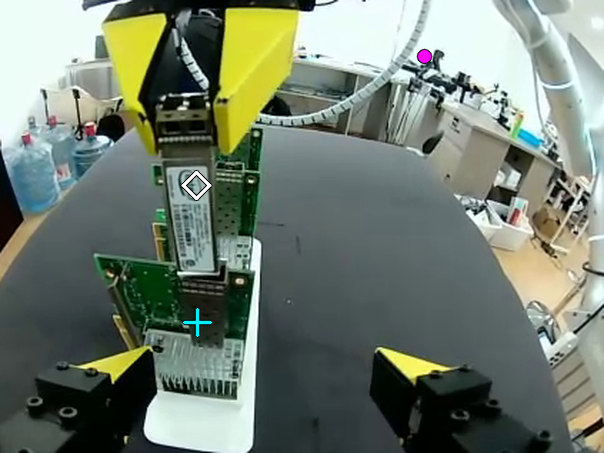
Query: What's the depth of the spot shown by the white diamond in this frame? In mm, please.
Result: 81 mm
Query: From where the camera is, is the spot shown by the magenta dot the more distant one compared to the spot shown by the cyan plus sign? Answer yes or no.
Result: Yes
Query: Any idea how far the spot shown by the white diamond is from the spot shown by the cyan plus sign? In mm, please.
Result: 60 mm
